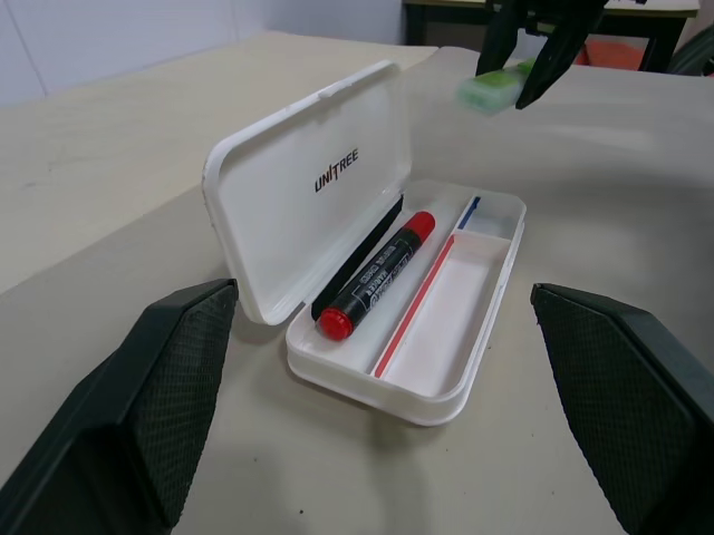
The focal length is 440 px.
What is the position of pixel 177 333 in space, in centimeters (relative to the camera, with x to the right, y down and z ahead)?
(-2.9, 1.0, 7.2)

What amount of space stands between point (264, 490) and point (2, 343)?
16.5 centimetres

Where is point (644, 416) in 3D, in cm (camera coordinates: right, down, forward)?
(4.3, 2.2, 6.6)

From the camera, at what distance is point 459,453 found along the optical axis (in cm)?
16.9

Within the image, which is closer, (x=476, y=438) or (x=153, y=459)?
(x=153, y=459)

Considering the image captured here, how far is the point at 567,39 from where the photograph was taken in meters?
0.267

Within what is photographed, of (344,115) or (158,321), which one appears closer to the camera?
(158,321)

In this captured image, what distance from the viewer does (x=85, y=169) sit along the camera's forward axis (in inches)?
15.23

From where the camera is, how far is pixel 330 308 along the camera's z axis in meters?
0.211

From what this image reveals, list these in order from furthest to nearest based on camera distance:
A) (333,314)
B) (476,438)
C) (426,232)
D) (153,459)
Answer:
(426,232) > (333,314) > (476,438) > (153,459)

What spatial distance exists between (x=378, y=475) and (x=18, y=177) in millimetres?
401

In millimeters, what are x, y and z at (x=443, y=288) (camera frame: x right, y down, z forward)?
(48, 10, 248)

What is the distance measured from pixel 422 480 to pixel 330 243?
129 millimetres

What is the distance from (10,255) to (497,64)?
355mm

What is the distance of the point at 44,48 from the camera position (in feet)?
1.769

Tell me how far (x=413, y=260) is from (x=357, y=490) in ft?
0.477

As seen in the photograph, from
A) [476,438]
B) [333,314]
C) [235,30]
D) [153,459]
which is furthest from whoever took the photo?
[235,30]

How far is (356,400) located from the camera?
191 millimetres

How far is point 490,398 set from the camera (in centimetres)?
18.9

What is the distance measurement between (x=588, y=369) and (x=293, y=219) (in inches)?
6.02

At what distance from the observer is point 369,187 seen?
0.906ft

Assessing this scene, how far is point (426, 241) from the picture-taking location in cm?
28.7

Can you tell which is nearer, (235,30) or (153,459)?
(153,459)
